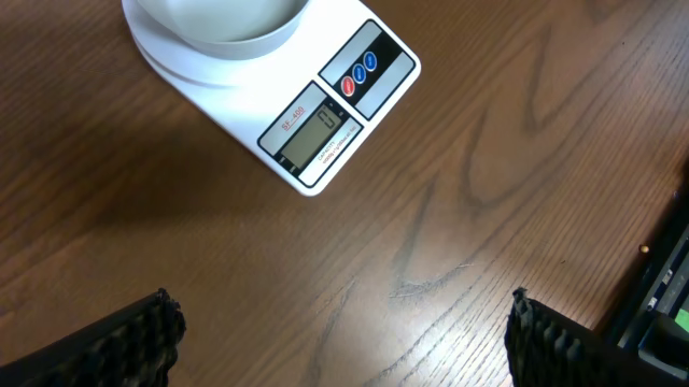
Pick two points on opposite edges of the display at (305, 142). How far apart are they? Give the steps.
Real span ≈ 5.1 cm
Opposite edges: (290, 160), (333, 112)
Span in pixels = sqrt((333 - 290)^2 + (160 - 112)^2) = 64 px
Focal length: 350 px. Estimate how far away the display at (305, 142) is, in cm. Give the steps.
Depth = focal length * real span / span in pixels = 350 * 5.1 / 64 = 27.9 cm
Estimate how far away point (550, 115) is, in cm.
32.5
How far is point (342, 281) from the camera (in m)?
0.28
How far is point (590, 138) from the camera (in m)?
0.33
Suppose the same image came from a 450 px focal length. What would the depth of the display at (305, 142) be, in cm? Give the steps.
Depth = focal length * real span / span in pixels = 450 * 5.1 / 64 = 35.9 cm
